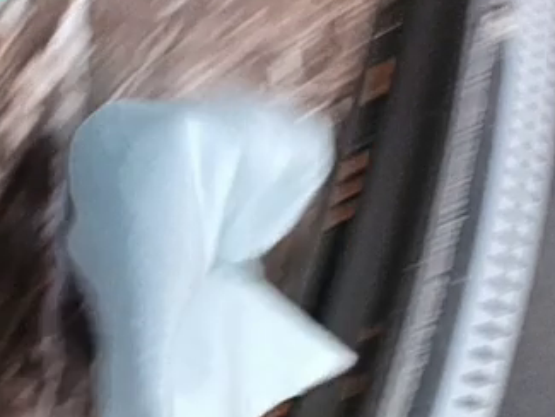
Give me the depth of the point at <188, 211>. [m] Number only.
0.117
Tell me how far into the scene the point at <28, 277> sits, measured from the camera. [m] Number only.
0.144
Which one is closer to the lens, the point at <125, 183> or the point at <458, 301>, in this image?
point at <125, 183>
Is the point at <480, 53> further away from the camera than the point at <186, 234>? True or false?
true
Tell me how far into the scene the point at <169, 392> sits, measured from the camera. [m] Number only.
0.107
Between the point at <458, 301> and the point at <28, 277>, how far is it in m? Number only.
0.167
